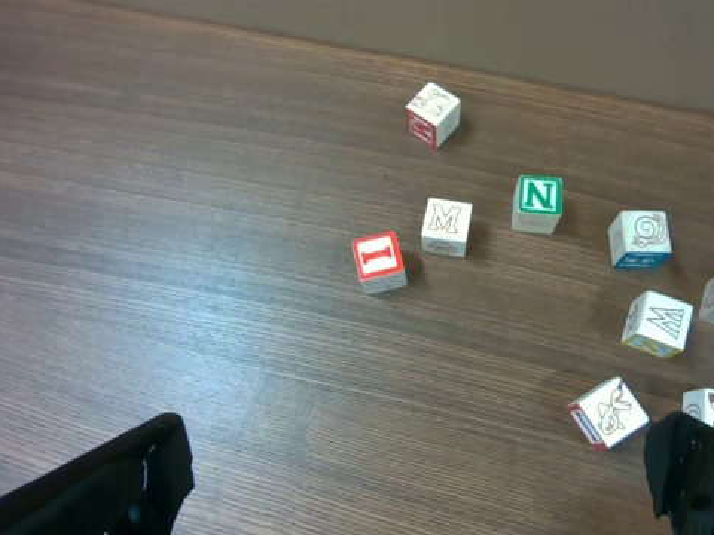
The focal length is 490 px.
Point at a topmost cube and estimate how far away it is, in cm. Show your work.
Location: (433, 110)
Opposite edges: (417, 134), (450, 93)
Apparent size = √((450 - 417)² + (134 - 93)²) = 53 px
True size ≈ 4.0 cm
Distance from the camera = focal length × true size / apparent size = 490 × 4.0 / 53 = 37.0 cm
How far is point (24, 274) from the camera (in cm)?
35.7
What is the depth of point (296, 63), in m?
0.420
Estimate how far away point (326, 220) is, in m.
0.363
